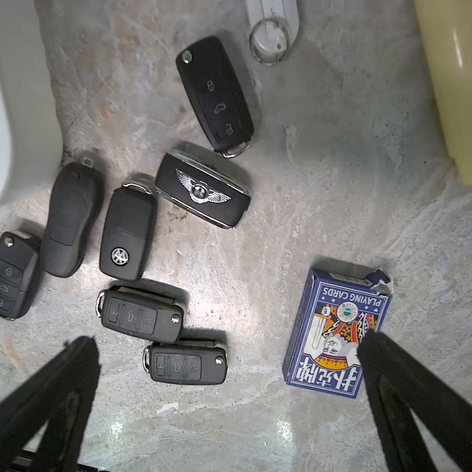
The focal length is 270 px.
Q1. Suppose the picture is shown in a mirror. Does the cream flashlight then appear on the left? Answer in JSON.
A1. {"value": "yes"}

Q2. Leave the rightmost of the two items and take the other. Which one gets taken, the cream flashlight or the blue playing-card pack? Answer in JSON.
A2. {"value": "the blue playing-card pack"}

